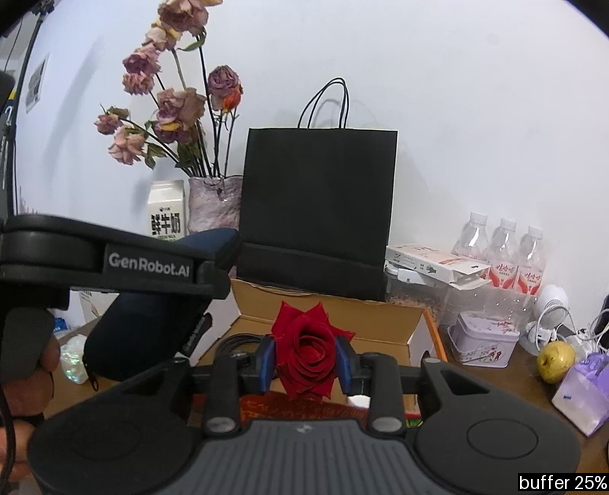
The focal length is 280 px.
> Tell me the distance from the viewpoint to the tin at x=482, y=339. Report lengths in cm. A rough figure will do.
about 36 cm
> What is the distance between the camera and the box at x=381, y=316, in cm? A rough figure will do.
about 43 cm
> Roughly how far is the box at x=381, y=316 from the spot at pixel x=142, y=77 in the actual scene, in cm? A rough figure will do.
about 61 cm
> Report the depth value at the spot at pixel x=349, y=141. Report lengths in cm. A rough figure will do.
about 38 cm
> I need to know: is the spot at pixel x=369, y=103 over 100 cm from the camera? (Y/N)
N
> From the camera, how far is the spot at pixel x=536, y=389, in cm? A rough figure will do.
about 30 cm
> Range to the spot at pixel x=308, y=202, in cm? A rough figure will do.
about 43 cm
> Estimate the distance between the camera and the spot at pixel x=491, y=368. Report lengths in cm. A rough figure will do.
about 37 cm
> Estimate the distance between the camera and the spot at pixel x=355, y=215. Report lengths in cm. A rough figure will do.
about 40 cm
